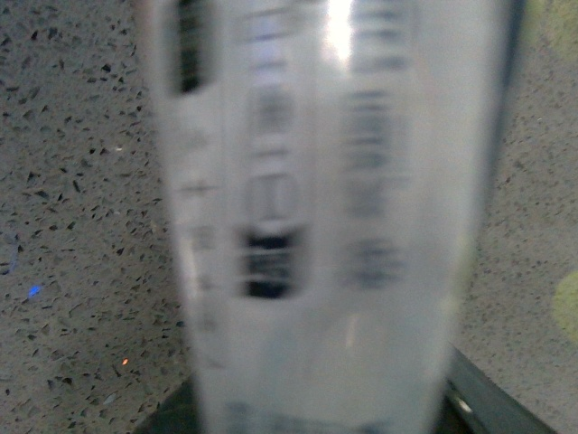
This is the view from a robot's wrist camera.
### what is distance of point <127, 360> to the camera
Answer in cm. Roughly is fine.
11

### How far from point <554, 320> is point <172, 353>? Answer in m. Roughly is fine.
0.19

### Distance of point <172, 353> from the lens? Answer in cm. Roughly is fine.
11

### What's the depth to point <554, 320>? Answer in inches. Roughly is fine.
7

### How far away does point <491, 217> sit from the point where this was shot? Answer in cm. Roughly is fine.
17

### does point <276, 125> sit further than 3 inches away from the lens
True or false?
false

